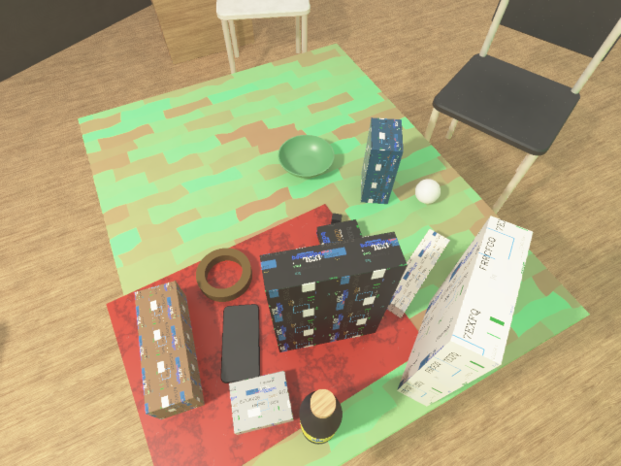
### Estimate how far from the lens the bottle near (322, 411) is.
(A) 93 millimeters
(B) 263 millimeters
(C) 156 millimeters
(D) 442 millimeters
D

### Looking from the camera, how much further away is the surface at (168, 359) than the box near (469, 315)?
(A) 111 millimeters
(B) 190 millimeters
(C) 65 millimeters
B

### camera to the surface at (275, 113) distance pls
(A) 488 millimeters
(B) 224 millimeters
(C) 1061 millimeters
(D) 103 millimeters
C

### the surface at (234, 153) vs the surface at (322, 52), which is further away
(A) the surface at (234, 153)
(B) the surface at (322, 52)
B

